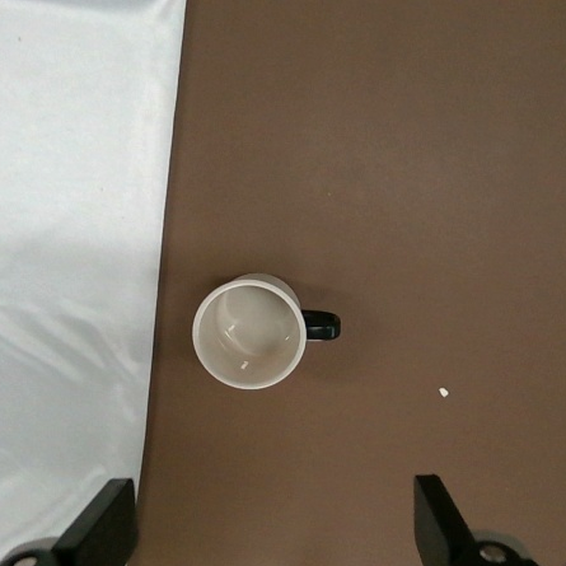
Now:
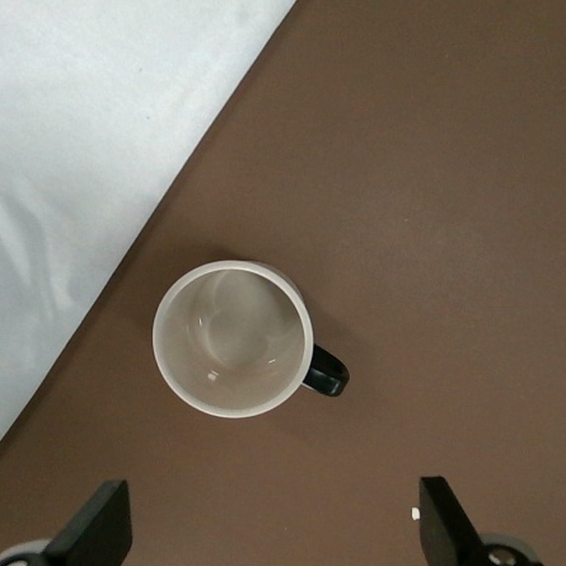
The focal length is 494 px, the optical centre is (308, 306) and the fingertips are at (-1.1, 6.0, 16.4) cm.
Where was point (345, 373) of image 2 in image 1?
[336, 319]
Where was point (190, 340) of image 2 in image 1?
[225, 348]
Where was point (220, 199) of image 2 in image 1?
[198, 245]
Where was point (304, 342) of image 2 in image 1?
[295, 314]
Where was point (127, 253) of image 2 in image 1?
[156, 313]
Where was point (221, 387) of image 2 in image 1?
[258, 368]
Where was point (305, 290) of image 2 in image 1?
[287, 277]
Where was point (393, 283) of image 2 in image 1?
[343, 241]
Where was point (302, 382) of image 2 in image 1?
[306, 339]
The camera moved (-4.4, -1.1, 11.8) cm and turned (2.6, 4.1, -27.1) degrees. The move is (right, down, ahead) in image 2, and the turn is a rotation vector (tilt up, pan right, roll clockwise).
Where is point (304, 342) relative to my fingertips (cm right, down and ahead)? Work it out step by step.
Match in image 1: (295, 314)
Lens distortion: small
With the camera's turn undone = (295, 314) rotated by (-2.6, -4.1, 27.1) degrees = (253, 321)
Shift in x = 253 - 304 = -51 px
Pixels from centre = 253 - 308 = -55 px
Depth = (focal length * move right - pixels from centre * move ahead) / shift = (494 * (-4.4) - (-55) * 11.8) / (-51) = (-2173.6 - (-649)) / (-51) = -1524.6 / (-51) = 29.9 cm
Right of the camera = (x - centre x) * depth / focal length = (304 - 308) * 29.9 / 494 = -0.2 cm
Down from the camera = (y - centre y) * depth / focal length = (342 - 306) * 29.9 / 494 = 2.2 cm
Offset = (right, down, depth) - fingertips = (-0.2, 2.2, 29.9) - (-1.1, 6.0, 16.4) = (0.9, -3.8, 13.5) cm
Between the fingers? no
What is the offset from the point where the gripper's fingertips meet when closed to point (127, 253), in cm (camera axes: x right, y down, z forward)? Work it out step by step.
Match in image 1: (156, 313)
Lens distortion: small
With the camera's turn undone = (156, 313) rotated by (-2.6, -4.1, 27.1) degrees = (127, 255)
Shift in y = 255 - 253 = 2 px, too small to triangulate
Depth by eye ~ 36.9 cm
Right of the camera = (x - centre x) * depth / focal length = (127 - 308) * 36.9 / 494 = -13.5 cm
Down from the camera = (y - centre y) * depth / focal length = (253 - 306) * 36.9 / 494 = -4.0 cm
Offset = (right, down, depth) - fingertips = (-13.5, -4.0, 36.9) - (-1.1, 6.0, 16.4) = (-12.4, -10.0, 20.5) cm
Between the fingers? no
